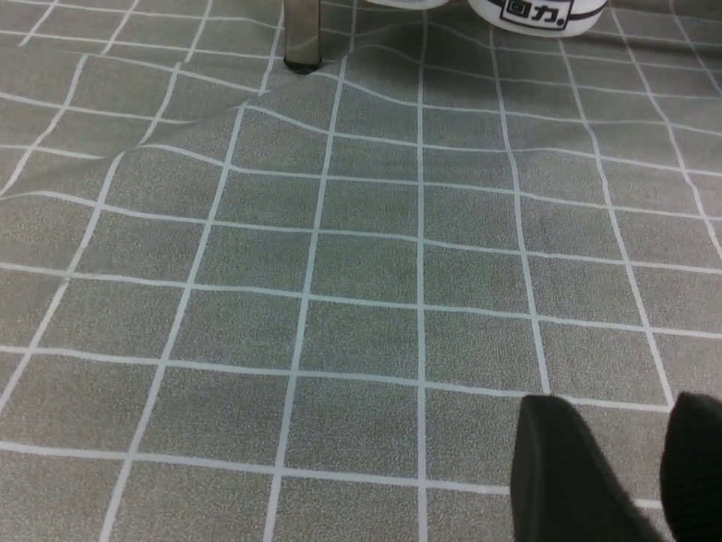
In camera coordinates, the spot at pixel column 428, row 123 has a depth of 473 mm.
From the lens, the spot at pixel column 234, row 117 is about 447 mm away.
The distance from the camera to the spot at pixel column 490, row 299 is 359 mm.
In camera coordinates, the spot at pixel column 256, row 164 has a depth of 418 mm.
The actual distance between the spot at pixel column 366, row 290 and the spot at pixel column 428, row 123 is close to 169 mm.
The spot at pixel column 719, row 197 appears at a camera distance of 443 mm.
The estimated depth of the spot at pixel column 366, row 290 from the camera is 354 mm.
Between the spot at pixel column 594, row 464 and the spot at pixel column 234, row 117, the distance is 396 mm.
